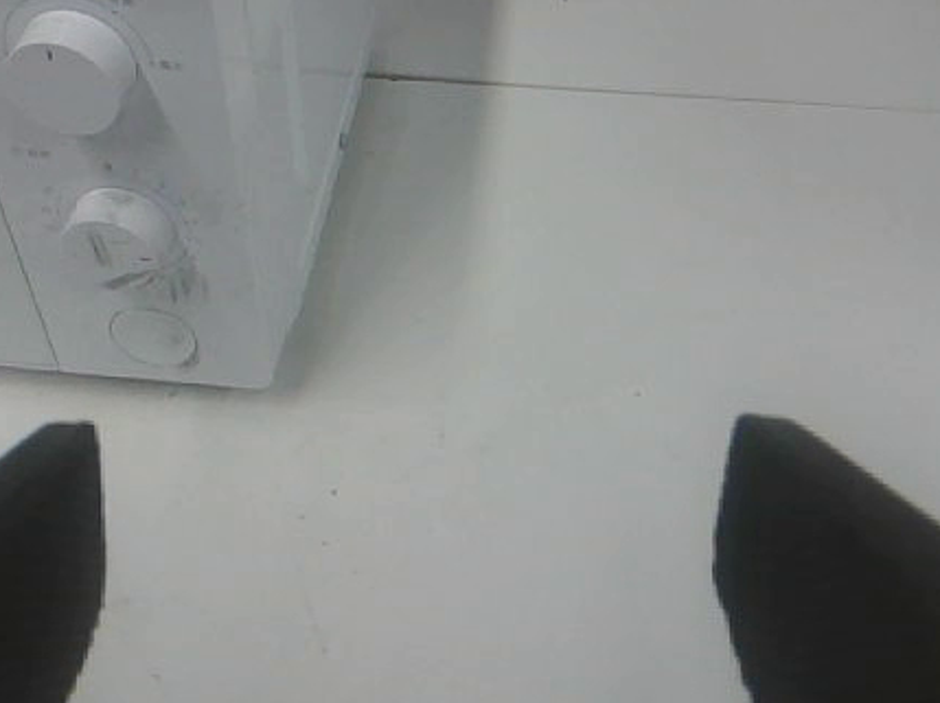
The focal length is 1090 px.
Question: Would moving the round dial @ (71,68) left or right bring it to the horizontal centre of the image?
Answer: Right.

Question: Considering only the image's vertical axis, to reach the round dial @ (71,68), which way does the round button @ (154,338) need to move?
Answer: Up.

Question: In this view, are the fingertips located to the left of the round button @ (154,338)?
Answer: Nope.

